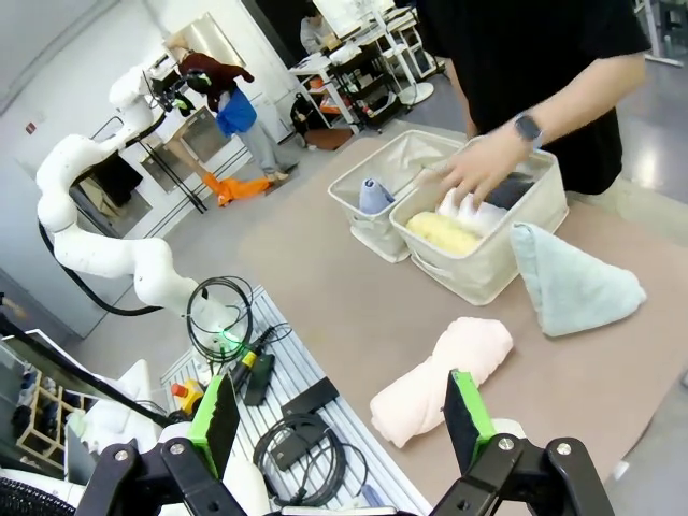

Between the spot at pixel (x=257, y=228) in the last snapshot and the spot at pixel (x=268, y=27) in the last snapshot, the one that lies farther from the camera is the spot at pixel (x=268, y=27) in the last snapshot.
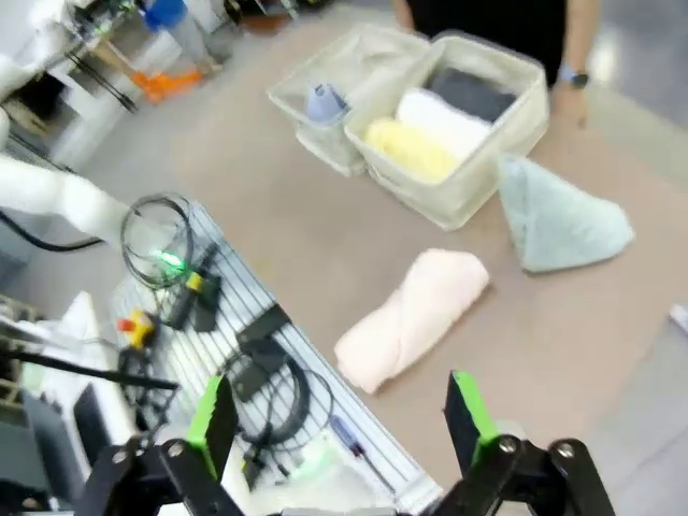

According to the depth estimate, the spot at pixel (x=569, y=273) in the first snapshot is 47.1 centimetres from the camera.
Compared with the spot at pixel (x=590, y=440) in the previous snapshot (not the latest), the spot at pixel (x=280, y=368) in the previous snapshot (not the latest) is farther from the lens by 59.6 centimetres.
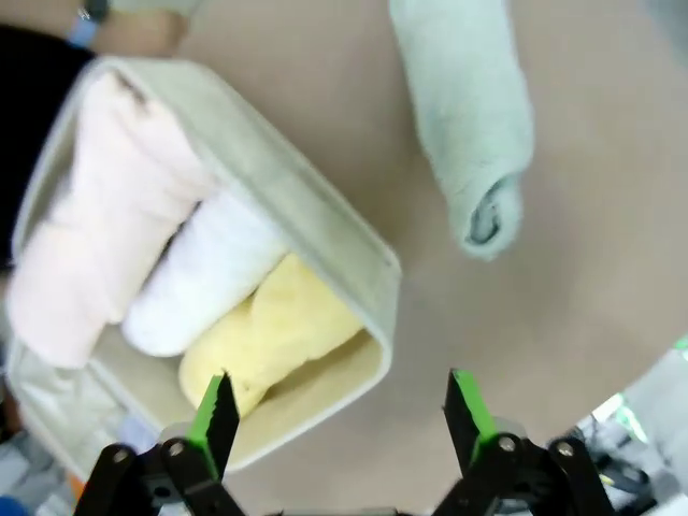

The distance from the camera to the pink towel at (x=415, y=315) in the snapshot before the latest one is 50.2 centimetres.
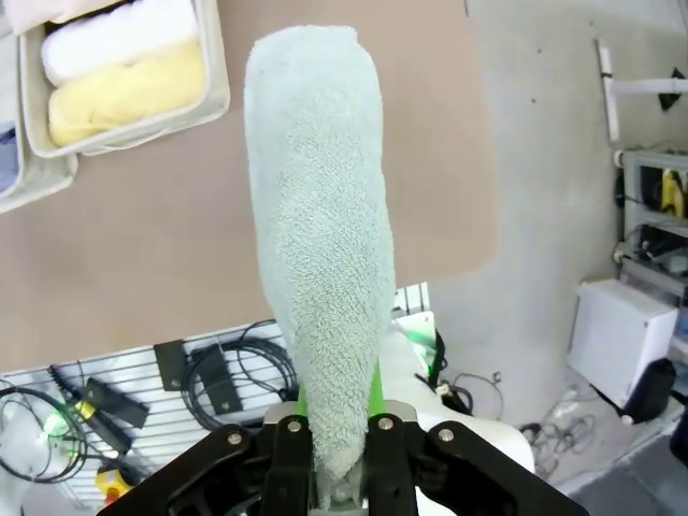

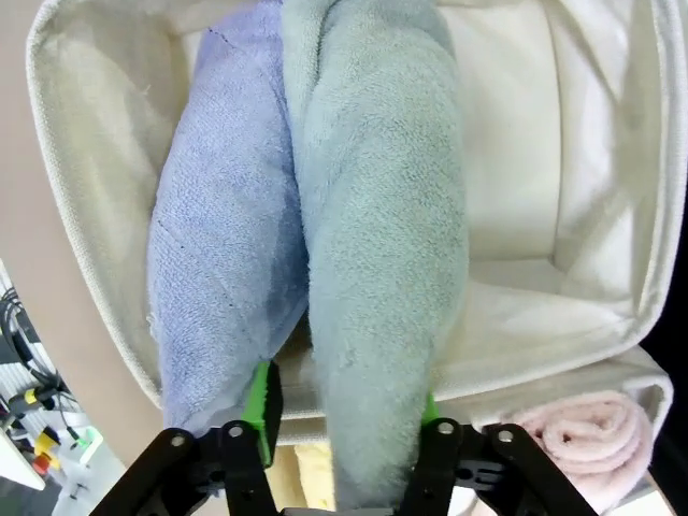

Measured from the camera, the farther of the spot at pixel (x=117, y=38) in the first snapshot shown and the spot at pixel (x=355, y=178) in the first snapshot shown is the spot at pixel (x=117, y=38) in the first snapshot shown.
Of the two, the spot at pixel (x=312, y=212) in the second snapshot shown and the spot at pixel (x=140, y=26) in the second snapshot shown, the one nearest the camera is the spot at pixel (x=312, y=212) in the second snapshot shown.
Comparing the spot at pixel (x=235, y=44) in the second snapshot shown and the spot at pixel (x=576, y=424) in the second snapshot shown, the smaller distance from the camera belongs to the spot at pixel (x=576, y=424) in the second snapshot shown.
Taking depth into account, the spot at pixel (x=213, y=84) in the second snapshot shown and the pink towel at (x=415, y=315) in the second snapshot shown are 314.3 centimetres apart.
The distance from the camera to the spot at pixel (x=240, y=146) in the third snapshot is 22.8 centimetres.
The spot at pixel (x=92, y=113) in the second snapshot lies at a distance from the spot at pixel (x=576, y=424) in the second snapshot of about 457.2 centimetres.
